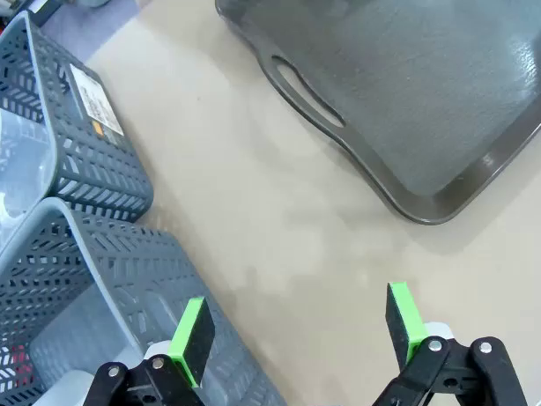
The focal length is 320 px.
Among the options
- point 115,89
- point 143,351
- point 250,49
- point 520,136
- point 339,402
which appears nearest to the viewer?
point 143,351

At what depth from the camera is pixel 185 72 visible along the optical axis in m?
0.289

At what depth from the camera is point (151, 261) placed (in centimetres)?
20.2

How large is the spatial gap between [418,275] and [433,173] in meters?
0.079

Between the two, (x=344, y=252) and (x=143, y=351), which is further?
(x=344, y=252)

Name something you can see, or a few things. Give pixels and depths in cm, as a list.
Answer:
- sticker (93, 99): 26.1 cm
- grey basket (103, 174): 20.6 cm

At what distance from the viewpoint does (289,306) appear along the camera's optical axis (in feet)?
0.795

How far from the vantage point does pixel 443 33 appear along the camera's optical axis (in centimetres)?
23.3

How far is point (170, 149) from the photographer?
0.283 m

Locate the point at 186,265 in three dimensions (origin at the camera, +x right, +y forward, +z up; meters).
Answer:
(-0.068, 0.250, -0.050)

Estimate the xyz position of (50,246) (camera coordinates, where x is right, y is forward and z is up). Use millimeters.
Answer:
(-151, 183, -29)

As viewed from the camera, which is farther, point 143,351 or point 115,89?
point 115,89

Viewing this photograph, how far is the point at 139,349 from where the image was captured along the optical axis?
12.9 cm

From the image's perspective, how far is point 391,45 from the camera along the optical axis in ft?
0.797

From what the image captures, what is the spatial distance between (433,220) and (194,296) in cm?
17.8

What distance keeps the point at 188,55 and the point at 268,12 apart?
89mm

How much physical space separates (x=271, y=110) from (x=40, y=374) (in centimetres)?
41.3

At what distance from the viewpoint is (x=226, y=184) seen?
266 mm
